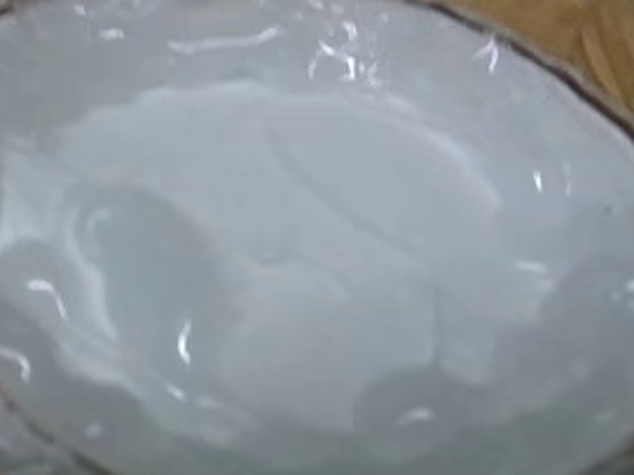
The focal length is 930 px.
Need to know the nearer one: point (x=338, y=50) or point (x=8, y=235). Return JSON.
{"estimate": "point (x=8, y=235)"}

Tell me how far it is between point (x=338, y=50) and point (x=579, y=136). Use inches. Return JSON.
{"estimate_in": 0.8}

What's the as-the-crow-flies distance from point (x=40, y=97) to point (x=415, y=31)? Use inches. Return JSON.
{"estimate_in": 1.3}

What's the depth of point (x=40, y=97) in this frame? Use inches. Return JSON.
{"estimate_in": 2.6}

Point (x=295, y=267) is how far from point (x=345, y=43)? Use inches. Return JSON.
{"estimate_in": 1.1}

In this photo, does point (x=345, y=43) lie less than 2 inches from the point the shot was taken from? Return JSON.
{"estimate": false}

